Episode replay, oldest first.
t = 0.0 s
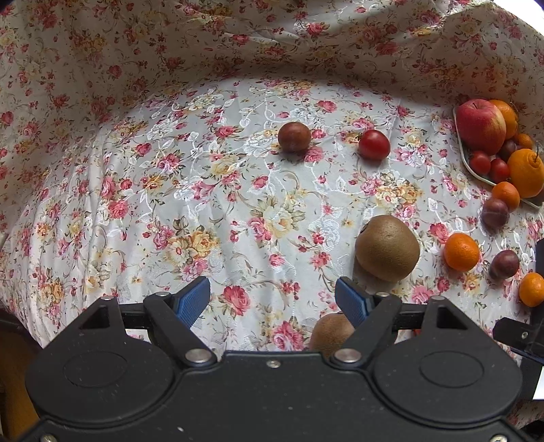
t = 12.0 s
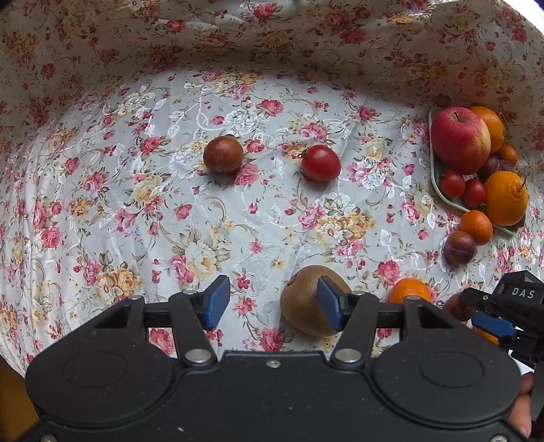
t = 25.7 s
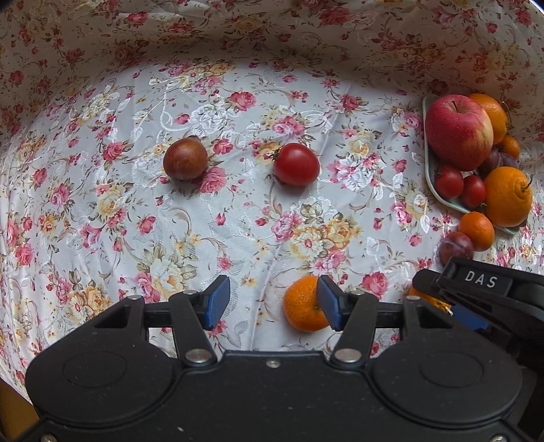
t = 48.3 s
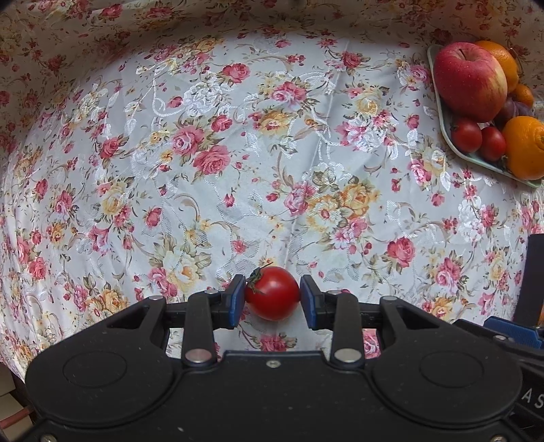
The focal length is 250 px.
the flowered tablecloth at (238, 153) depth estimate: 186 millimeters
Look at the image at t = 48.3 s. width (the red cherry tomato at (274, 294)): 33 millimeters
